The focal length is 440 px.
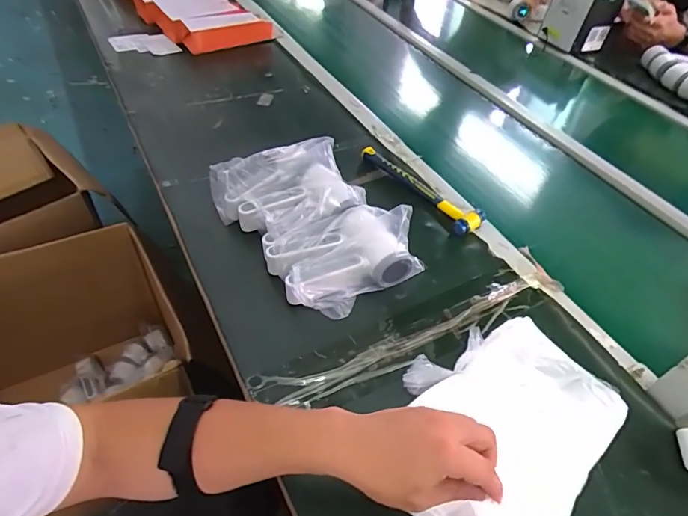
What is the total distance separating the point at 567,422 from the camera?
1.450ft

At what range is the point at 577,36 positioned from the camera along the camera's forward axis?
1169 millimetres

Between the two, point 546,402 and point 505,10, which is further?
point 505,10

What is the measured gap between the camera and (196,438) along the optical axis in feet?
1.16

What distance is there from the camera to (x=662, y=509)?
0.43m

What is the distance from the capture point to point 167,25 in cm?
102.8

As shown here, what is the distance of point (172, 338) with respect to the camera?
1.28 m

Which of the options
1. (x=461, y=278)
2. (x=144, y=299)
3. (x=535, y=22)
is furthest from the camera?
(x=535, y=22)

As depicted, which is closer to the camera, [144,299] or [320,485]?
[320,485]

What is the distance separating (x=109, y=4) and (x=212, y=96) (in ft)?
1.78

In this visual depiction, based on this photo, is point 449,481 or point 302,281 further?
point 302,281

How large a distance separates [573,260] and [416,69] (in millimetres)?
1030

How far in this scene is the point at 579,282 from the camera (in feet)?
5.88

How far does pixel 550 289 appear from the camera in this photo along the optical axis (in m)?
0.62

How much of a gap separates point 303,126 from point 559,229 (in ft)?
4.88

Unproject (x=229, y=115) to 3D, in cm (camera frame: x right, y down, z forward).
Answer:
(-22.3, -27.7, 86.5)

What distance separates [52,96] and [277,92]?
1.90m

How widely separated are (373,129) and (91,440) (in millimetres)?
704

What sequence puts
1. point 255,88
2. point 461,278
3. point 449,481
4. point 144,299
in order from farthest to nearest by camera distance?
point 144,299 > point 255,88 > point 461,278 > point 449,481

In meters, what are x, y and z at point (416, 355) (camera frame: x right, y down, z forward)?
(0.086, 0.116, 0.527)

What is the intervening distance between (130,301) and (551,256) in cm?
165.3

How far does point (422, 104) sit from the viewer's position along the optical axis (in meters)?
1.96

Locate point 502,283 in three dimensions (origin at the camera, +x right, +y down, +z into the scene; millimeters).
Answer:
(223, 35, 625)
